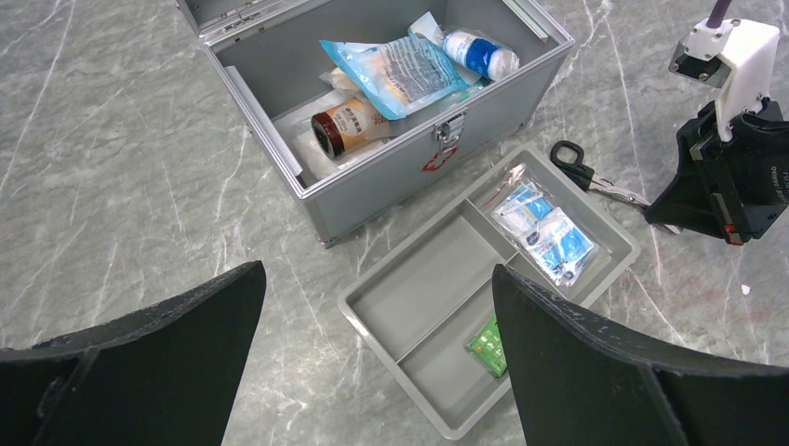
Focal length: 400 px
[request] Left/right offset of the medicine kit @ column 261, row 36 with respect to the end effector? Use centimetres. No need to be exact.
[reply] 11 centimetres left
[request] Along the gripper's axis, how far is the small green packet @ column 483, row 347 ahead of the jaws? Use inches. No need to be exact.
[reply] 2 inches
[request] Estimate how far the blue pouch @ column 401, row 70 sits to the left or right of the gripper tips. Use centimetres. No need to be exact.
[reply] 1 centimetre right
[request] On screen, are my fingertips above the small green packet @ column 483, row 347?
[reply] Yes
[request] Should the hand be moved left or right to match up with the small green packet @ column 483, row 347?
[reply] Right
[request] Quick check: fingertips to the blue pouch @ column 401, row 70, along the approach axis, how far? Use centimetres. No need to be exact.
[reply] 27 centimetres
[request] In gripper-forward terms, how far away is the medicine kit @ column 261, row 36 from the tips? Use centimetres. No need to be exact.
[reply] 25 centimetres
